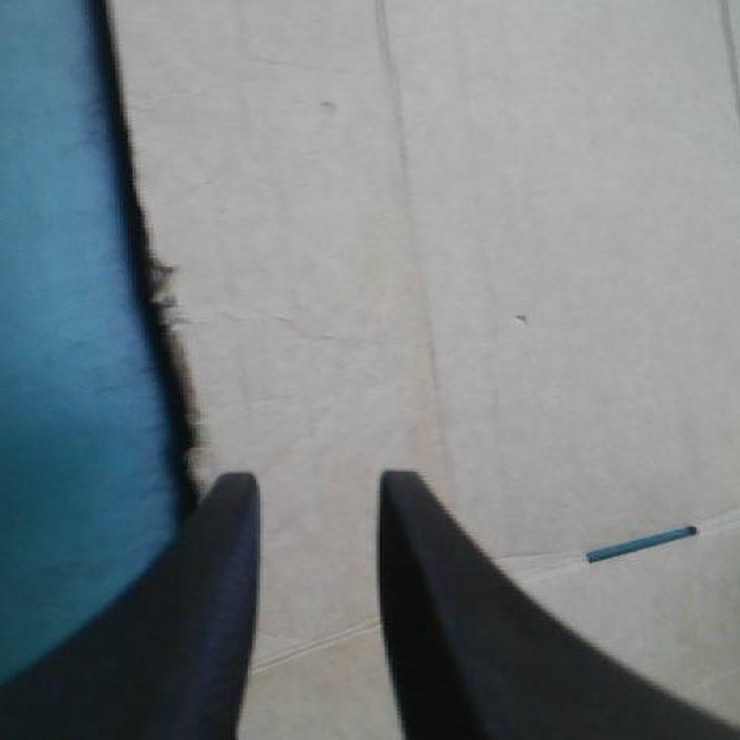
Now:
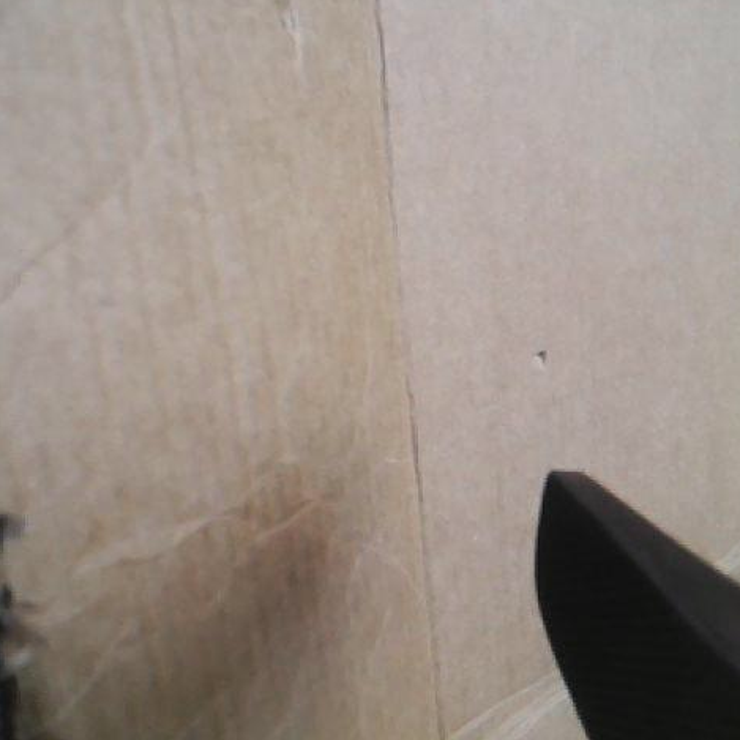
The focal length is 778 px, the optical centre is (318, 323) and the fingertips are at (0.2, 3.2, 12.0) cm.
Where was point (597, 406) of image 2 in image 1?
[569, 361]
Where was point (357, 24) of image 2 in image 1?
[380, 115]
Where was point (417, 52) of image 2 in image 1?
[423, 131]
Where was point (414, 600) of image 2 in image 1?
[434, 449]
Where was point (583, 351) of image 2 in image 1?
[553, 323]
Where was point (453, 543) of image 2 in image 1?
[462, 423]
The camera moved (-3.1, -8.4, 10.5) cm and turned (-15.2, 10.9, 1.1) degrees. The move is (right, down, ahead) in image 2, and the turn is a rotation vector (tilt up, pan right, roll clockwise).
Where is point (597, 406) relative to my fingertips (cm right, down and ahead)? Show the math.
Same point in image 1: (569, 361)
Lens distortion: small
Corrected for the turn = (569, 361) rotated by (15.2, -10.9, -1.1) degrees = (415, 151)
Shift in y = 151 - 406 = -255 px
Pixels from centre = 151 - 323 = -172 px
Depth = (focal length · move down - pixels from centre · move ahead) / shift = (778 · (-8.4) - (-172) · 10.5) / (-255) = (-6535.2 - (-1806)) / (-255) = -4729.2 / (-255) = 18.5 cm
Right of the camera = (x - centre x) · depth / focal length = (597 - 318) · 18.5 / 778 = 6.6 cm
Down from the camera = (y - centre y) · depth / focal length = (406 - 323) · 18.5 / 778 = 2.0 cm
From the fingertips = (right, down, depth) - fingertips = (6.6, 2.0, 18.5) - (0.2, 3.2, 12.0) = (6.4, -1.2, 6.5) cm
Between the fingers? no
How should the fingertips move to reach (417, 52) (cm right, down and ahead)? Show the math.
Same point in image 1: (423, 131)
Lens distortion: small
Corrected for the turn = (423, 131) rotated by (15.2, -10.9, -1.1) degrees = (271, -108)
Shift in y = -108 - 52 = -160 px
Pixels from centre = -108 - 323 = -431 px
Depth = (focal length · move down - pixels from centre · move ahead) / shift = (778 · (-8.4) - (-431) · 10.5) / (-160) = (-6535.2 - (-4525.5)) / (-160) = -2009.7 / (-160) = 12.6 cm
Right of the camera = (x - centre x) · depth / focal length = (417 - 318) · 12.6 / 778 = 1.6 cm
Down from the camera = (y - centre y) · depth / focal length = (52 - 323) · 12.6 / 778 = -4.4 cm
From the fingertips = (right, down, depth) - fingertips = (1.6, -4.4, 12.6) - (0.2, 3.2, 12.0) = (1.4, -7.6, 0.6) cm
Between the fingers? no
